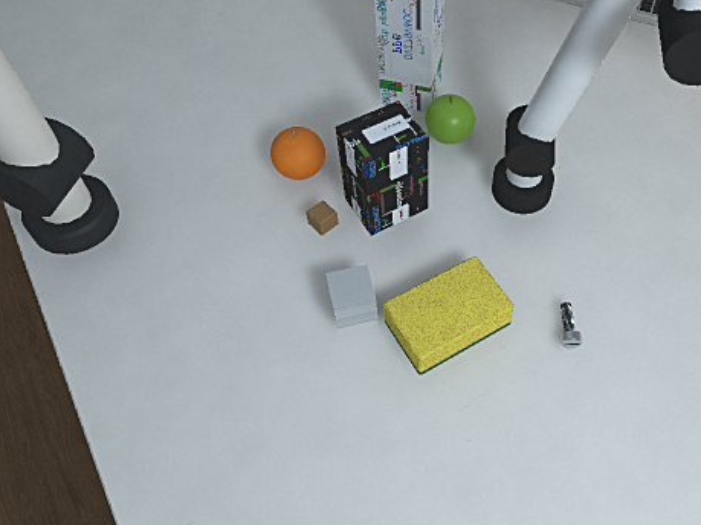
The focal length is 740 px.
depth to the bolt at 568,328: 74.9 cm
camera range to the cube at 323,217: 84.1 cm
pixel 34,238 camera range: 85.9 cm
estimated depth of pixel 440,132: 88.2 cm
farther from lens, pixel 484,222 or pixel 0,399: pixel 0,399
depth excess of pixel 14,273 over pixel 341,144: 112.3 cm
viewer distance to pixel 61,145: 79.3 cm
